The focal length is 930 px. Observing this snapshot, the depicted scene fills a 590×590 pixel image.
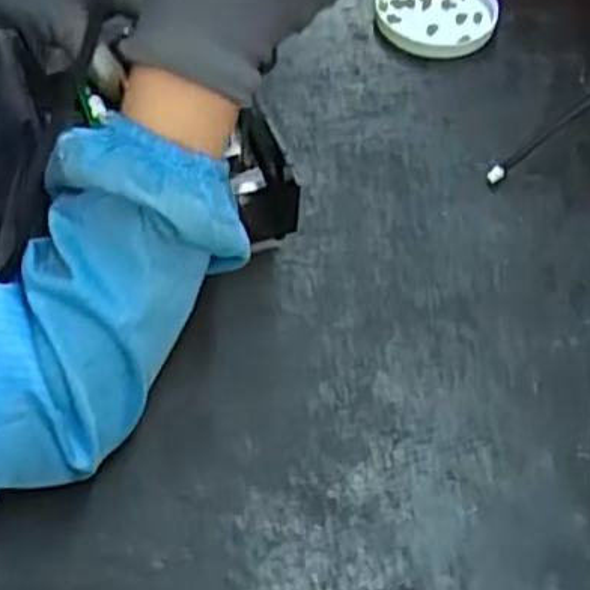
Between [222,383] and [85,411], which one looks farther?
[222,383]

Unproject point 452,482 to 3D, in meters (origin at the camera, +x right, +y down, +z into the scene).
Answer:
(0.091, 0.109, 0.543)

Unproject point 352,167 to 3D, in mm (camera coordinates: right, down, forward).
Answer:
(43, -95, 691)

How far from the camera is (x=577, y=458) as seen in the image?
54.9 cm

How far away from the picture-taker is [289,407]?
56.6 centimetres

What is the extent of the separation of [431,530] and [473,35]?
450mm

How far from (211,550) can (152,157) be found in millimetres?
218

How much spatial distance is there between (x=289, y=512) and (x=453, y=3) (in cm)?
49.6

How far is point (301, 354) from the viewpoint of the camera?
0.59 m

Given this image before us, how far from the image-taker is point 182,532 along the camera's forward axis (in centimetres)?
51.3

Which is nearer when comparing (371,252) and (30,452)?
(30,452)

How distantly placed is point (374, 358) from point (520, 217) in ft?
0.54

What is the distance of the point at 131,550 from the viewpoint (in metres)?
0.51

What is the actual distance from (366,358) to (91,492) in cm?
18.8

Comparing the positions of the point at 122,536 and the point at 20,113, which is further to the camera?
the point at 20,113

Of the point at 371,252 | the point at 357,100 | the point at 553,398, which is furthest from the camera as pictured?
the point at 357,100

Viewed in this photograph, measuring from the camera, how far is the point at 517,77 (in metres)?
0.76

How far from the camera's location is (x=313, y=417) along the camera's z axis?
1.842 ft

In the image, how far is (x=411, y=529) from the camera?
0.53m

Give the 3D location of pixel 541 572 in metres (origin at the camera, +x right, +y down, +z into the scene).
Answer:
(0.133, 0.150, 0.508)

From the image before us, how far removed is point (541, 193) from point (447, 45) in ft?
0.61

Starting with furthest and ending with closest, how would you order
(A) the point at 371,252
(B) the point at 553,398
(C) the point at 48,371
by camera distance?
(A) the point at 371,252 > (B) the point at 553,398 > (C) the point at 48,371

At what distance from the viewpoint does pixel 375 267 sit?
630 mm
